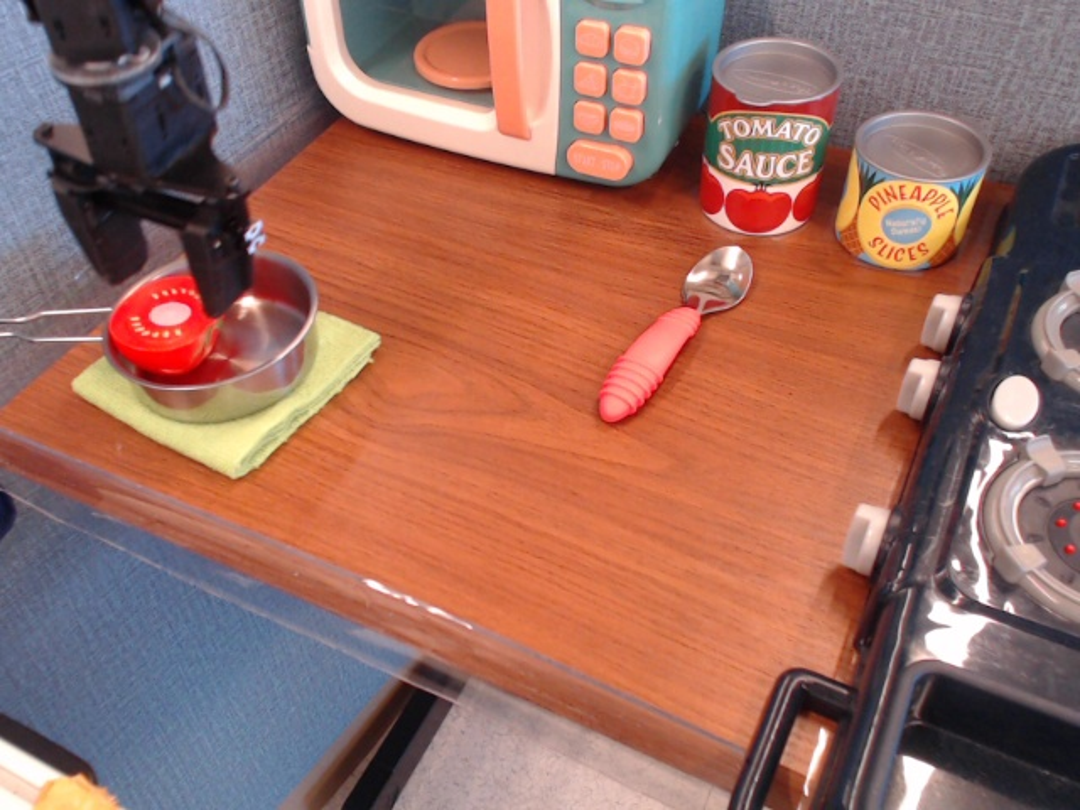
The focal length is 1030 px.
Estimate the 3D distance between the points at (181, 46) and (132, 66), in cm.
3.0
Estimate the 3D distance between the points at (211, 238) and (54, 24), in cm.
9.1
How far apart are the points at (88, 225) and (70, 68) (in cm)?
8.1
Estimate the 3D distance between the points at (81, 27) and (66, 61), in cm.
1.5
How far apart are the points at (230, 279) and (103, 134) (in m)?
0.076
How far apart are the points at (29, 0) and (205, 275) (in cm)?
11.5
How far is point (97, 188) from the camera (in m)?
0.426
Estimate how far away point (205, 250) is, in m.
0.406
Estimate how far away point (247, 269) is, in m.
0.442
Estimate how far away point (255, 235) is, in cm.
41.3
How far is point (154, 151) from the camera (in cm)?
39.7
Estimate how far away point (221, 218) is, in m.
0.406
